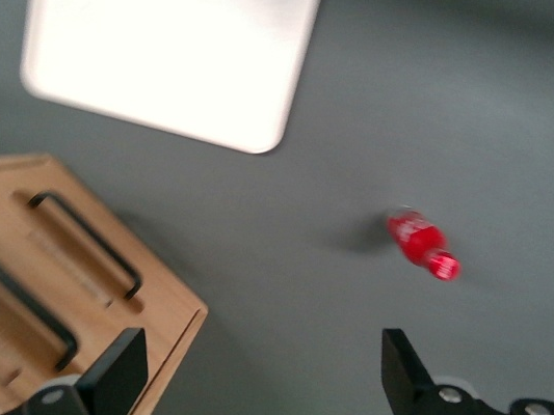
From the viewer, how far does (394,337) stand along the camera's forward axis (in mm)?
128

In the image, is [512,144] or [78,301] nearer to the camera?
[78,301]

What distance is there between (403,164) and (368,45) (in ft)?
0.573

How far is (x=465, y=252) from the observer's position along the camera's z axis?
0.595 meters

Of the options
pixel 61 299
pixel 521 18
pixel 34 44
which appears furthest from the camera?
pixel 34 44

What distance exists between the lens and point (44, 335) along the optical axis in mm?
367

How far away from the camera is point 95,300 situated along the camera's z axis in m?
0.463

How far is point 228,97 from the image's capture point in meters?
0.570

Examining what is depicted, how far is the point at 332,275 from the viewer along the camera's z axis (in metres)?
0.616

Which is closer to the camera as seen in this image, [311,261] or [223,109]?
[223,109]

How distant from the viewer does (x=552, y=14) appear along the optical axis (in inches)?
20.49

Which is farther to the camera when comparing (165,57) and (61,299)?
(165,57)

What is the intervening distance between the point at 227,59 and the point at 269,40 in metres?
0.065

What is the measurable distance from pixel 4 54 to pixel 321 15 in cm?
45.9

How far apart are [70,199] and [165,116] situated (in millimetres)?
177

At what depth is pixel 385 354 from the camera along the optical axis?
0.134 m

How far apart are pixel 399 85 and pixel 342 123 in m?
0.095

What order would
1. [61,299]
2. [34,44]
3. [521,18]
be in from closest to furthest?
1. [61,299]
2. [521,18]
3. [34,44]

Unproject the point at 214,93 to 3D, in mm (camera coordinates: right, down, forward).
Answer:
(-89, -163, 570)

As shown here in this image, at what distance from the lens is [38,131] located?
23.55 inches

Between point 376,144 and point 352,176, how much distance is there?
57 mm

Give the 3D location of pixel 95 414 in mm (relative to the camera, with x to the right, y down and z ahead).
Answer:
(-48, 55, 108)

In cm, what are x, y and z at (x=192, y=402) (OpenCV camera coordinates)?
(-14.1, 32.8, 67.9)
